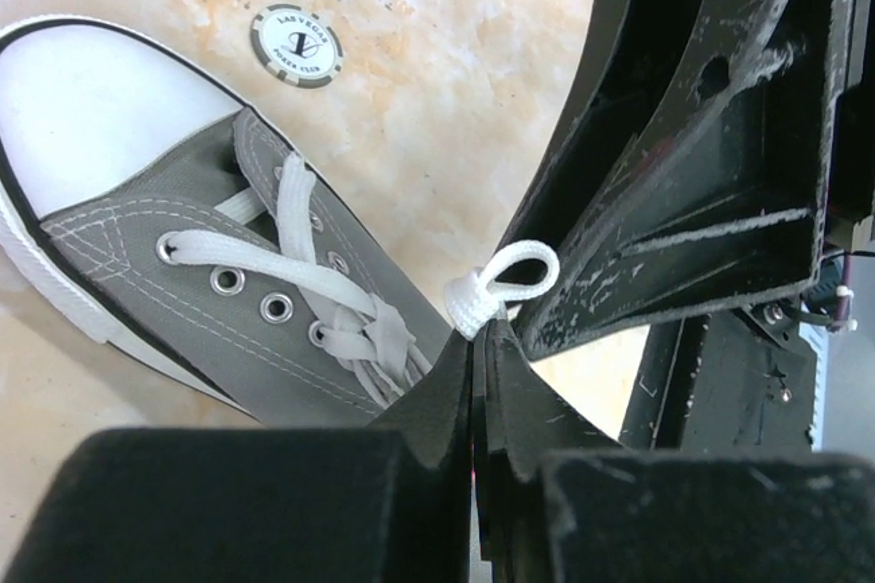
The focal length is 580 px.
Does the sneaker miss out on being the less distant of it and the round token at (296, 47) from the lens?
no
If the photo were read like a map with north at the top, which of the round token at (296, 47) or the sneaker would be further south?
the sneaker
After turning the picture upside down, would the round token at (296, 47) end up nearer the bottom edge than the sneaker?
yes
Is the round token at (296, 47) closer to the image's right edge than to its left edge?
no
